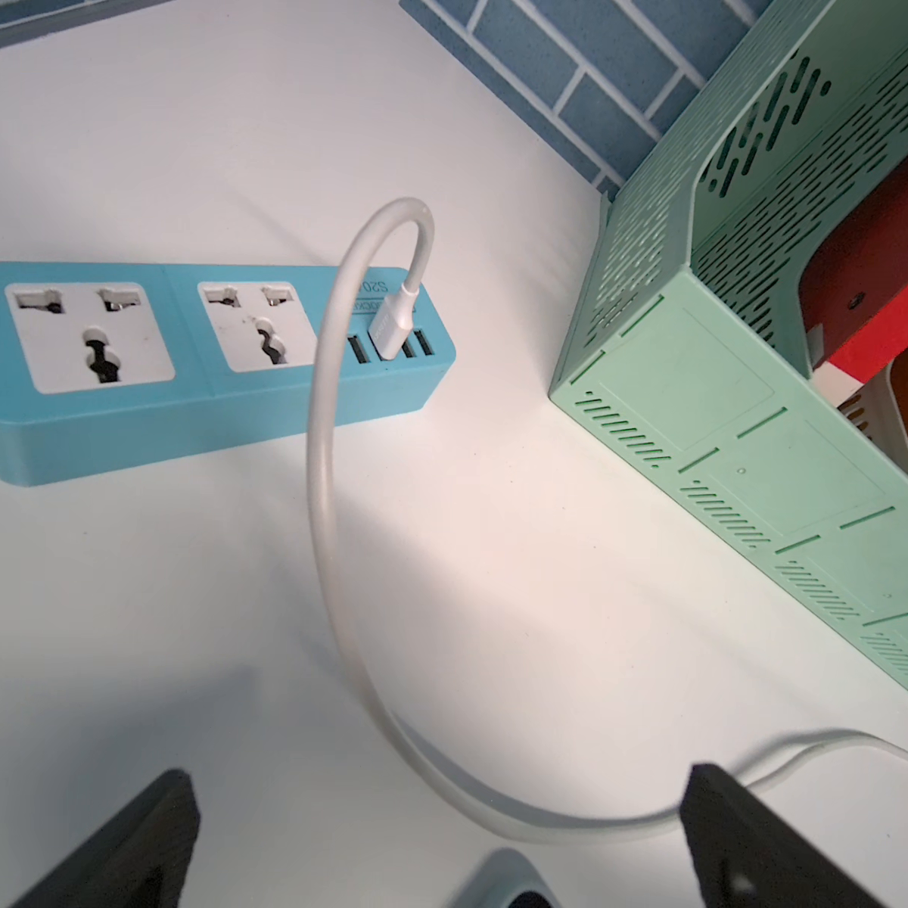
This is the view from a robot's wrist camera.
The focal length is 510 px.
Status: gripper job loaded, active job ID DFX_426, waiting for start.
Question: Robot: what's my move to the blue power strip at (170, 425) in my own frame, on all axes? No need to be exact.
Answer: It's 3in left, 1in up and 3in forward.

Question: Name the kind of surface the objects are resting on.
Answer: They are resting on a smooth white surface.

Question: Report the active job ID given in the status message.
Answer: The active job ID is DFX_426.

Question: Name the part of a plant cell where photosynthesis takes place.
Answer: Photosynthesis takes place in the chloroplasts.

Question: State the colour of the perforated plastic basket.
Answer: The basket is pale green.

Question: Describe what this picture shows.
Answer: A white cable is plugged into a USB port on a blue power strip, next to a pale green plastic basket holding a red item, with two dark gripper fingers at the bottom edge.

